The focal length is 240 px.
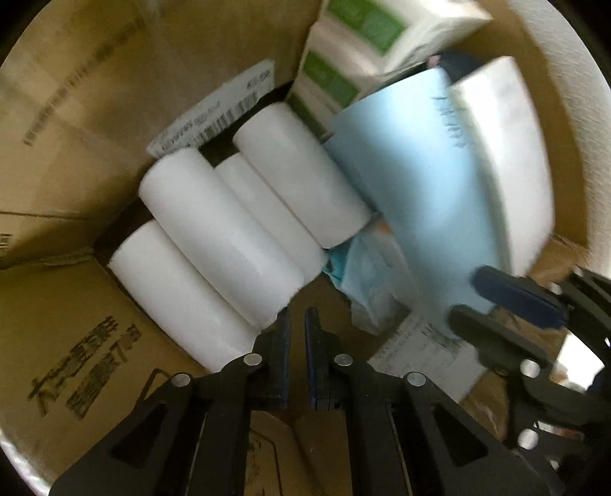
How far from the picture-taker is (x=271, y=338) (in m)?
0.097

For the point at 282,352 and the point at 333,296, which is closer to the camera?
the point at 282,352

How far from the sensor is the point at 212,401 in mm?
61

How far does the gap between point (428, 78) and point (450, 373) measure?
210mm

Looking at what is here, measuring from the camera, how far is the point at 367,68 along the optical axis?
8.7 centimetres

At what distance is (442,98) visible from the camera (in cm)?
8.0

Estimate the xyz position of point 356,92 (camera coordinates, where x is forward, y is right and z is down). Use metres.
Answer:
(0.103, 0.029, -0.087)

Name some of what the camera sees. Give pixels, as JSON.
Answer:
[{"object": "shipping label", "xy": [218, 115]}, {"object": "blue crumpled wrapper", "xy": [359, 275]}]

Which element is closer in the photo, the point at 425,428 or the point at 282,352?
the point at 425,428

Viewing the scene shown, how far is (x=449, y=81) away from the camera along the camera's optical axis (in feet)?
0.241

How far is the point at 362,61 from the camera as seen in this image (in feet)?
0.280

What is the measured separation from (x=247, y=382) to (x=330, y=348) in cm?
3.4

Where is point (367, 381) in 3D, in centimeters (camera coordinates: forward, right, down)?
(6.5, 2.0, 4.1)

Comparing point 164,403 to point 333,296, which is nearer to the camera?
point 164,403

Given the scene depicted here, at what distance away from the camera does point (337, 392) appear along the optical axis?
0.066 m

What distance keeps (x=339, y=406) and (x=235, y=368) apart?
0.125 ft

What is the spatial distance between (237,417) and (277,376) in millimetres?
25

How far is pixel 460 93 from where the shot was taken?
7.4 cm
